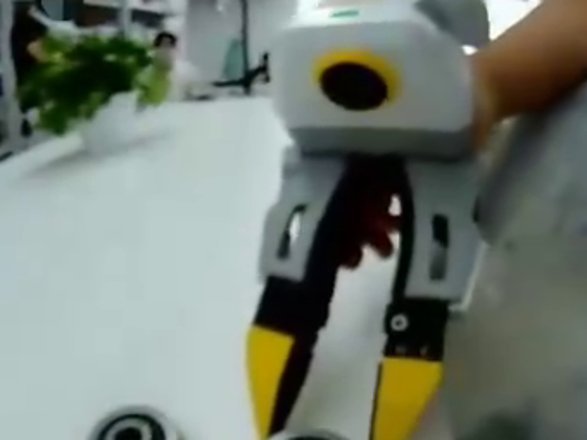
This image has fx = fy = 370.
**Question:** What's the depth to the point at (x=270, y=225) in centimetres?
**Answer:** 16.2

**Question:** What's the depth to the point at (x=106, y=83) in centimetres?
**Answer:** 65.7

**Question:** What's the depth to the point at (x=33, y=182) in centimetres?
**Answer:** 59.8

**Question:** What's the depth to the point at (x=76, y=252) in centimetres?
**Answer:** 31.0

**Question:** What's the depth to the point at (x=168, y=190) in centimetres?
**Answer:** 45.3

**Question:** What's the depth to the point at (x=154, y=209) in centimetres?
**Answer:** 39.8

